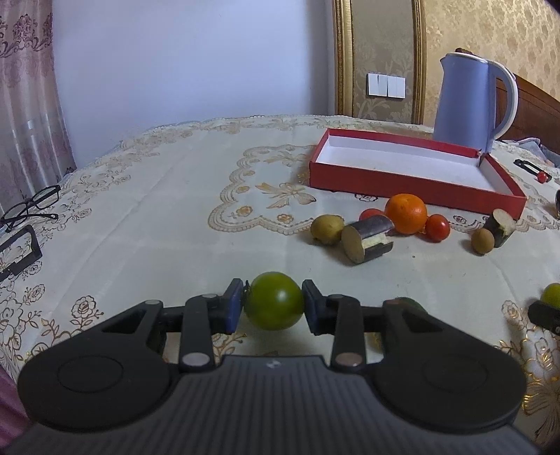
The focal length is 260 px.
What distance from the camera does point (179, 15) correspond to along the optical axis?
0.73m

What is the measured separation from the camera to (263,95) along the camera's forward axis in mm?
955

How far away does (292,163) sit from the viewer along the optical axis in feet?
1.31

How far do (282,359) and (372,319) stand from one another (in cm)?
4.7

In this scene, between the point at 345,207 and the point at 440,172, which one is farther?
the point at 440,172

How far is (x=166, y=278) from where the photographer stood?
0.20 metres

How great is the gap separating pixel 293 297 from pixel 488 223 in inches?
9.41

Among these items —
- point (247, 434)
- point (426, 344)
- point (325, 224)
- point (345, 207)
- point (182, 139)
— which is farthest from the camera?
point (182, 139)

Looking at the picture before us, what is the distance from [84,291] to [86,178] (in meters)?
0.35

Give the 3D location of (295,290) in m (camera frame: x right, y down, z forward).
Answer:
(0.012, 0.036, 0.133)

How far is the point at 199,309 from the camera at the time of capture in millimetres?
90

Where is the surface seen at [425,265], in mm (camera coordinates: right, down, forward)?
(133, 39, 199)

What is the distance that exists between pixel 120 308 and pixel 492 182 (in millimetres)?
525

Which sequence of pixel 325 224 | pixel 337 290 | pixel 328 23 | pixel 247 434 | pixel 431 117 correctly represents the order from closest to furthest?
pixel 247 434 → pixel 337 290 → pixel 325 224 → pixel 328 23 → pixel 431 117

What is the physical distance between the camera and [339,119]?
2.210 feet

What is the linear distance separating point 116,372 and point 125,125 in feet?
3.82

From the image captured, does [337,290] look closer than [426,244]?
Yes

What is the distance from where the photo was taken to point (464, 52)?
76.9 cm

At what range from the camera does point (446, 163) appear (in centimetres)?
38.8

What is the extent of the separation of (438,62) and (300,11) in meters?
0.65

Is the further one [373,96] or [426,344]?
[373,96]

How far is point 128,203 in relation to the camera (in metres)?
0.32

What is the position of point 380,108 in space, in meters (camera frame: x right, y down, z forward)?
(0.432, -0.453, 0.920)
